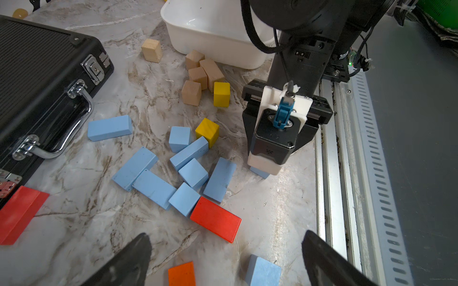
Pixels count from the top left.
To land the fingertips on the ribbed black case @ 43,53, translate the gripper 29 cm to the left, 10 cm up and 23 cm forward.
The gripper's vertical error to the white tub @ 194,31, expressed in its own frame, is 14 cm up.
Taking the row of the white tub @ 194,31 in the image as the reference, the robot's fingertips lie below it.
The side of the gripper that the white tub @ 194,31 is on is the left.
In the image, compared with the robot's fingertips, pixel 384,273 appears lower.
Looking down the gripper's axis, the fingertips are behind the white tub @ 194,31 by 31 cm.
